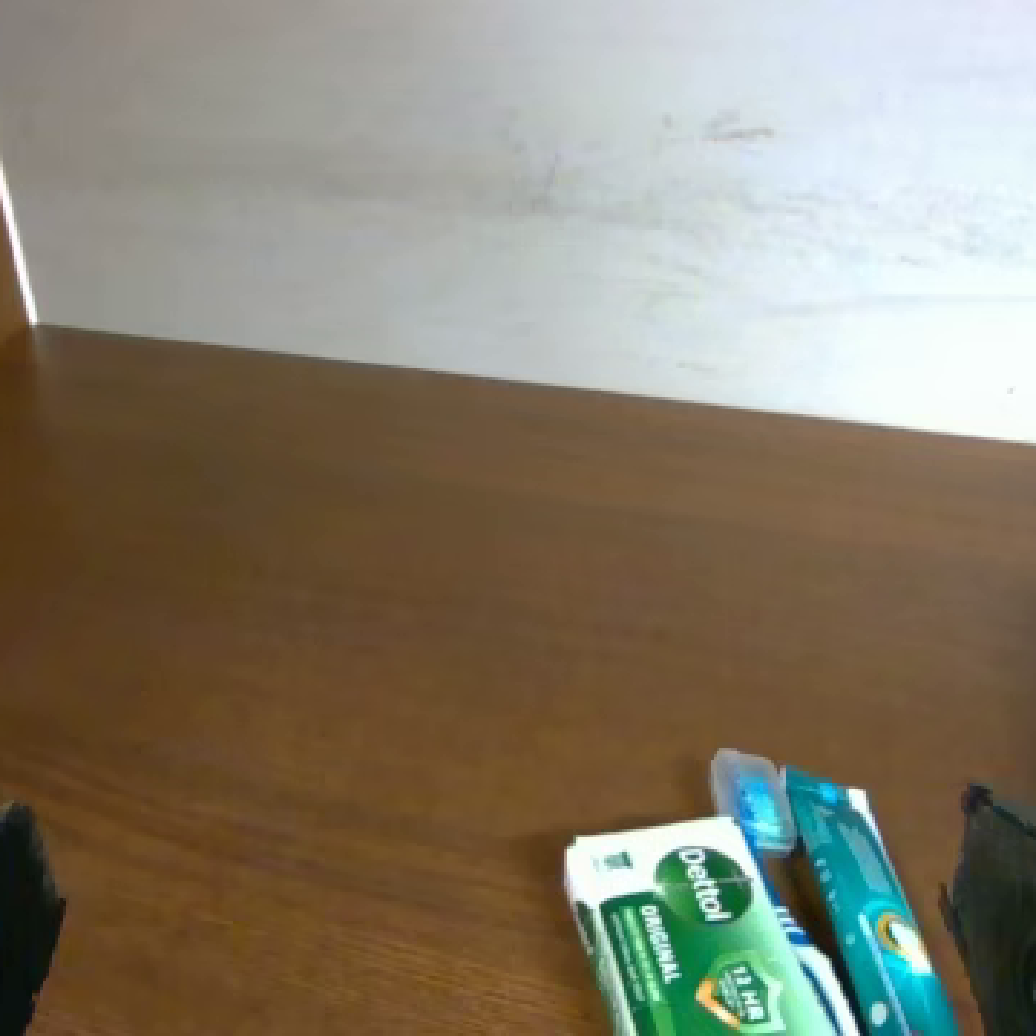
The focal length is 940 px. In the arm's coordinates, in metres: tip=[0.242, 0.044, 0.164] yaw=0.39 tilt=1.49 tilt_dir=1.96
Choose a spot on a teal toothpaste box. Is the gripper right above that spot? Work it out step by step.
Teal toothpaste box: pixel (827, 838)
Going straight down, the gripper lands: below the image
Error right in the image ≈ 0.103 m
Error up in the image ≈ 0.138 m
Image right, in the arm's axes = (cos(yaw), sin(yaw)) = (cos(0.39), sin(0.39)) = (0.925, 0.380)
Image up, in the arm's axes = (-sin(yaw), cos(yaw)) = (-0.380, 0.925)
Move = error right × image right + error up × image up = 0.103 × (0.925, 0.380) + 0.138 × (-0.380, 0.925) = (0.043, 0.167) m
Target = tip + move = (0.242, 0.044) + (0.043, 0.167) = (0.285, 0.211) m
Length of the move = √(0.043² + 0.167²) = 0.172 m
Lined up (within 0.02 m)? 0.172 ≥ 0.02, so no
